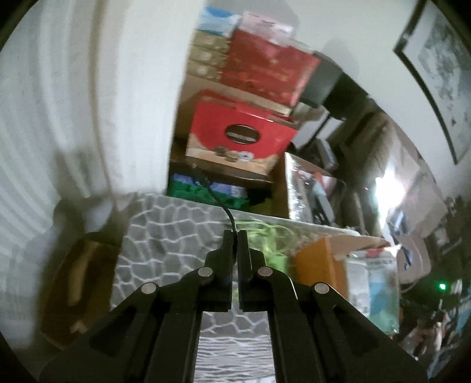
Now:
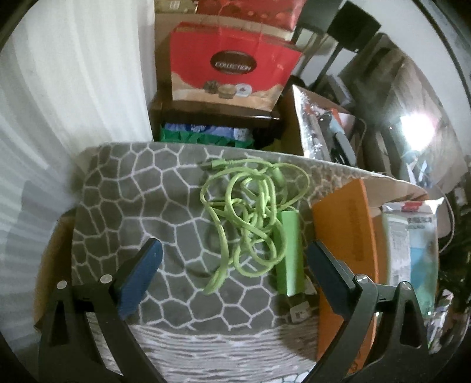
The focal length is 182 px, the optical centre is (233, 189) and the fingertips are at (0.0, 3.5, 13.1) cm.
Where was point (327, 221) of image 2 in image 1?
[305, 265]
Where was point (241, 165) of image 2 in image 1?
[250, 225]
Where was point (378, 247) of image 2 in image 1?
[340, 280]
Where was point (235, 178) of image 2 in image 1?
[249, 235]
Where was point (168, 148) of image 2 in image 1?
[200, 207]
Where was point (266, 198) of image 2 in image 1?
[266, 249]
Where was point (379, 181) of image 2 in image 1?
[344, 237]
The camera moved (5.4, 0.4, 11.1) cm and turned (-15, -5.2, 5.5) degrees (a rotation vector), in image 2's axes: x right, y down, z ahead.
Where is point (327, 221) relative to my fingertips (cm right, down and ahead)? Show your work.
Match in image 1: (305, 265)
Lens distortion: too large to triangulate
Estimated depth ≈ 19.9 cm
Right of the camera ≈ 11.4 cm
Down from the camera ≈ 3.9 cm
Offset = (right, down, depth) − fingertips = (11.4, 3.9, 19.9) − (0.0, 3.5, 13.1) = (11.4, 0.4, 6.8) cm
Between the fingers? no
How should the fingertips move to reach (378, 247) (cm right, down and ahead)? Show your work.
Match in image 1: (340, 280)
Lens distortion: too large to triangulate
Estimated depth ≈ 16.7 cm
Right of the camera ≈ 18.2 cm
Down from the camera ≈ 7.3 cm
Offset = (right, down, depth) − fingertips = (18.2, 7.3, 16.7) − (0.0, 3.5, 13.1) = (18.2, 3.8, 3.6) cm
Between the fingers? no
